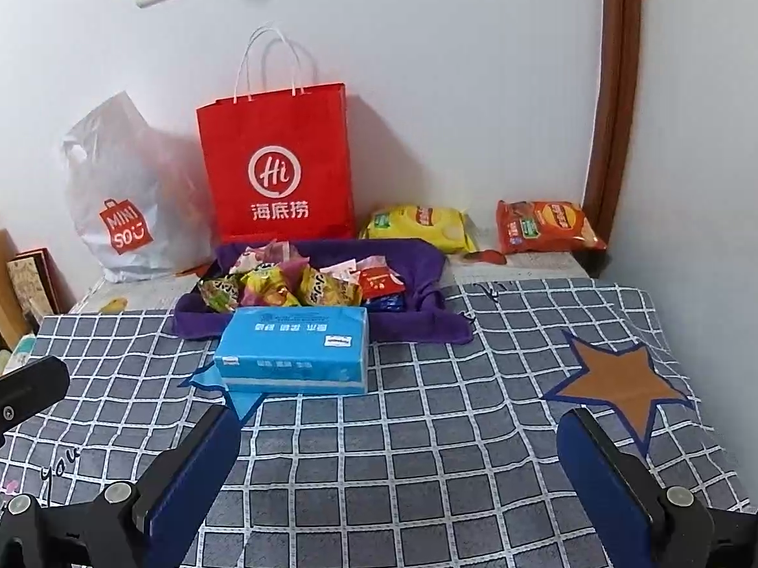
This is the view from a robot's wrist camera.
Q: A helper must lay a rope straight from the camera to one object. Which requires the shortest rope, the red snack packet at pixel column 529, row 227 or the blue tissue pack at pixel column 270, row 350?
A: The blue tissue pack.
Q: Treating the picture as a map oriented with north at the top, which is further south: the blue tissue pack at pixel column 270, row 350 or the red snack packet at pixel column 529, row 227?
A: The blue tissue pack.
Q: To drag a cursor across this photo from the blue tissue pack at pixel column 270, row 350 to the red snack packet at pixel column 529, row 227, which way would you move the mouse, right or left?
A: Right.
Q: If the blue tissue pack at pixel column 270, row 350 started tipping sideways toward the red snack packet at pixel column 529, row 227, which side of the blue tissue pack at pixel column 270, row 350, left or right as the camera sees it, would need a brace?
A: Right.
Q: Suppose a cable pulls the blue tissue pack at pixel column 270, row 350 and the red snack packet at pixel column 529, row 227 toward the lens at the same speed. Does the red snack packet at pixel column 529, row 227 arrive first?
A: No.
